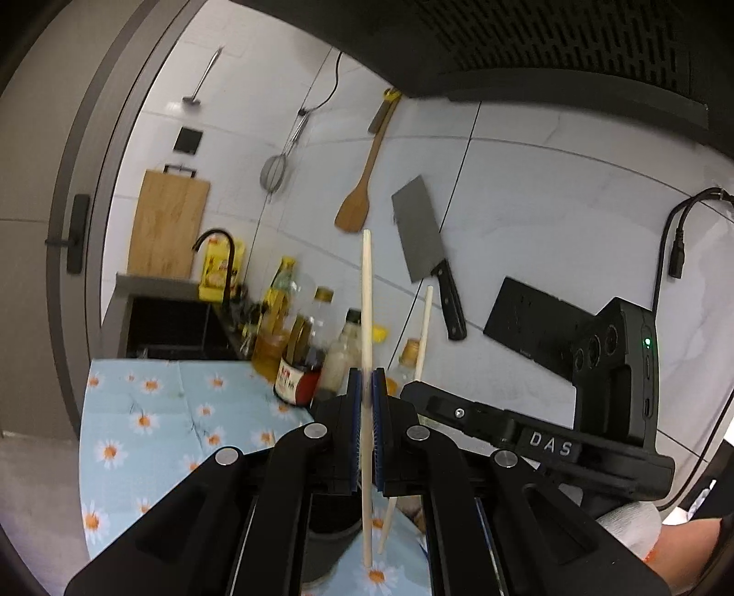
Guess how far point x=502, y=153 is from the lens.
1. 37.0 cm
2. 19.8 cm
1
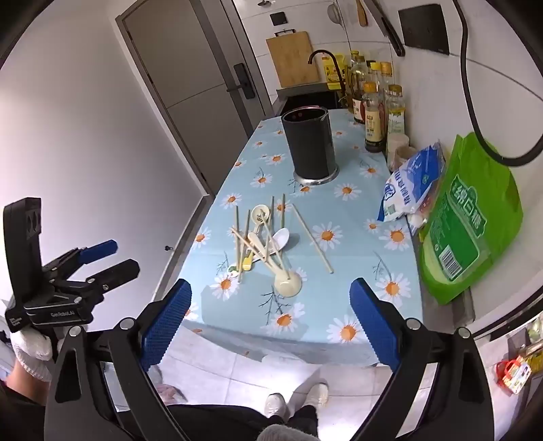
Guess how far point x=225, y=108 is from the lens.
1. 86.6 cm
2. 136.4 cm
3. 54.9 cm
2
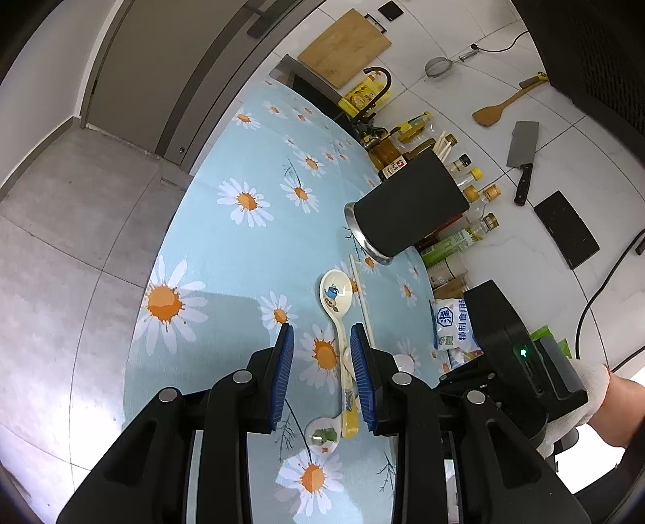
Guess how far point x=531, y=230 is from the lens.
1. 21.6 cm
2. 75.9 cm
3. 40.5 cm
3
